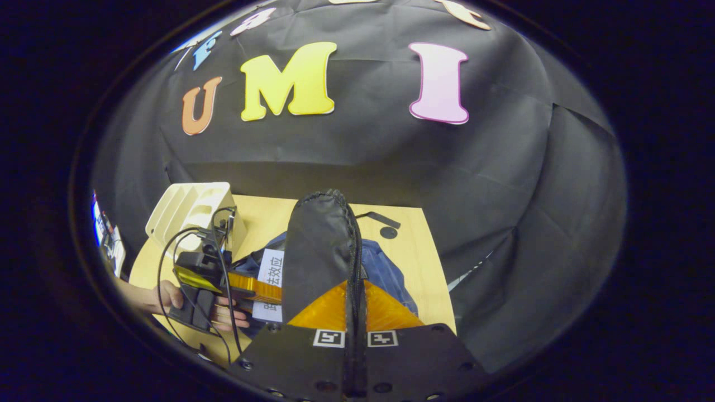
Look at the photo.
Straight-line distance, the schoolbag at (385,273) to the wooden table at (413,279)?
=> 0.09 metres.
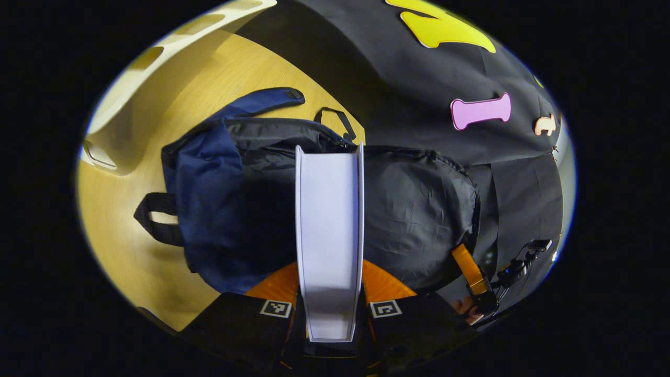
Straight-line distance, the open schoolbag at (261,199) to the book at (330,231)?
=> 0.15 metres.
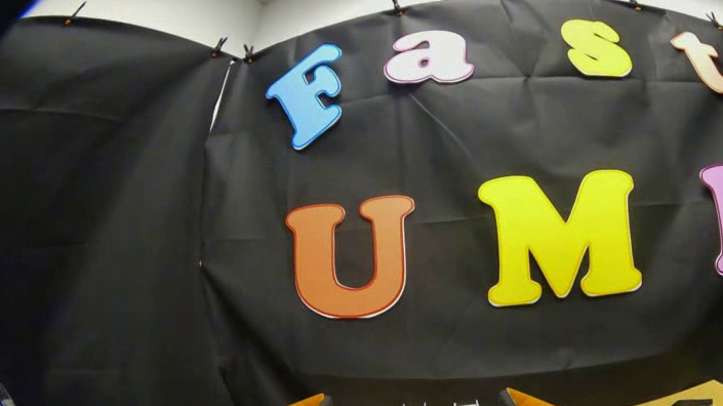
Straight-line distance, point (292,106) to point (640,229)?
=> 0.86 metres.
